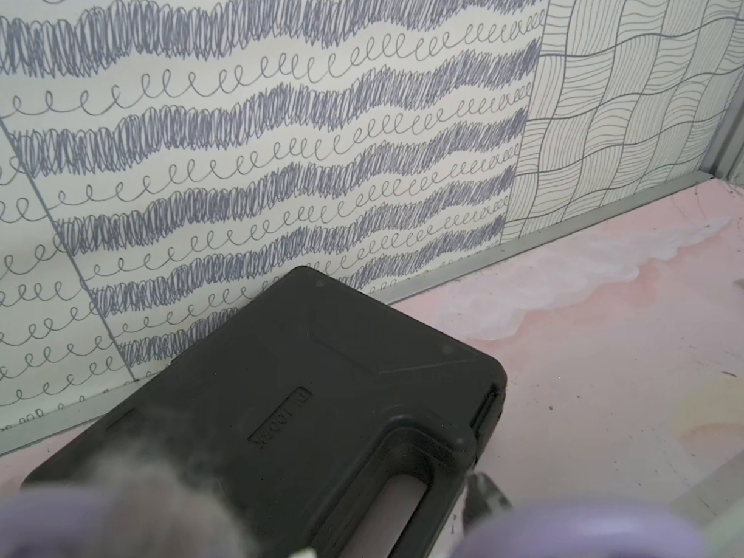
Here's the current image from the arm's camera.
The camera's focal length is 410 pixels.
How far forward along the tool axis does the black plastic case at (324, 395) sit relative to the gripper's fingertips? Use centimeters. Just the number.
13
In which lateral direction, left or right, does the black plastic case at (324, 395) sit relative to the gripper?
left
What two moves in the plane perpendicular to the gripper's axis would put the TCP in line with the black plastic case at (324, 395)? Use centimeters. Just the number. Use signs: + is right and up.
(-1, -9)
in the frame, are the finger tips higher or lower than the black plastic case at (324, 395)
lower
